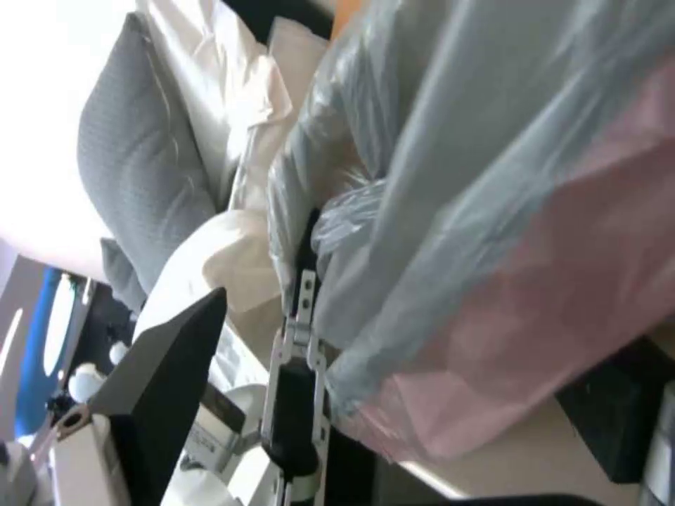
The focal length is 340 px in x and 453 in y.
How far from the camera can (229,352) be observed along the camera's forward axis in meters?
0.399

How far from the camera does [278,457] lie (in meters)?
0.228

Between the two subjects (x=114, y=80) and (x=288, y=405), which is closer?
(x=288, y=405)

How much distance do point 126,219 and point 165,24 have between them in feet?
0.922

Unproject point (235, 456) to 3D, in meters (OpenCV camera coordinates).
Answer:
(-0.070, 0.103, 0.231)

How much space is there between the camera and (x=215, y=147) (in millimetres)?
681

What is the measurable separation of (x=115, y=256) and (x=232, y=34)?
0.846 metres

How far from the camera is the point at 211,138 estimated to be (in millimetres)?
676

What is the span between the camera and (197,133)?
0.676 meters

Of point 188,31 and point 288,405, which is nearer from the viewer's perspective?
point 288,405

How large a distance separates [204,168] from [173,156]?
80mm

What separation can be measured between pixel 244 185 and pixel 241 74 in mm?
180

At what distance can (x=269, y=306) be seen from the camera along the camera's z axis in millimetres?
416

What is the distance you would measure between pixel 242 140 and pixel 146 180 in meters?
0.178

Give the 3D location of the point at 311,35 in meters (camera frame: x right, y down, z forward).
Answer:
(-0.058, -0.347, 0.719)

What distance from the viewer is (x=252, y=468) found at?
0.228 meters

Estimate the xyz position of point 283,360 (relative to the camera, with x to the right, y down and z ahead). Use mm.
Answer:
(-38, 55, 236)

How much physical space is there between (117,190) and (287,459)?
58.7 centimetres

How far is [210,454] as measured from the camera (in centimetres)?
23.0

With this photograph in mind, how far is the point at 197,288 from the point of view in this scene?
1.219 feet
